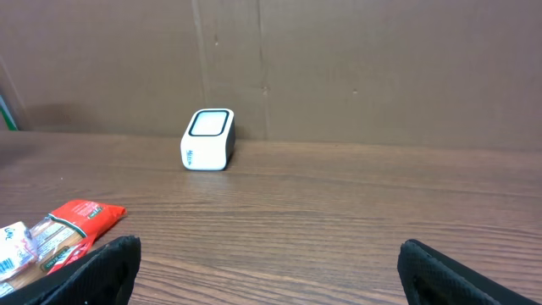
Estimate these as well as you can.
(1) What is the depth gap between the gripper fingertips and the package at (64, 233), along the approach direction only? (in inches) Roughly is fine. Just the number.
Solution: 8
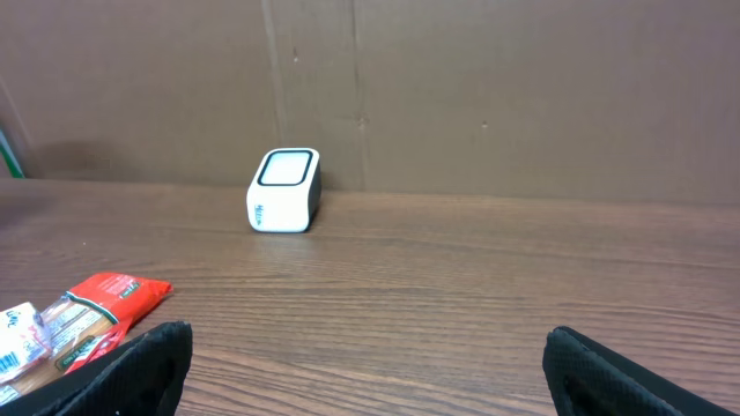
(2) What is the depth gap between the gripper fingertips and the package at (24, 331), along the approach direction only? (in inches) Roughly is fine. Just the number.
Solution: 6
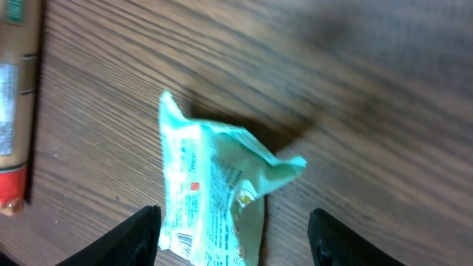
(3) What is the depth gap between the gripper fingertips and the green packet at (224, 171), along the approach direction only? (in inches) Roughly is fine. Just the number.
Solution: 1
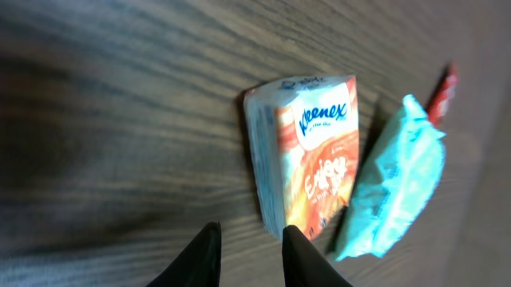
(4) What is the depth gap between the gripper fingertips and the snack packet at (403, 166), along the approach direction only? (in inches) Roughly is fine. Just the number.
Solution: 4
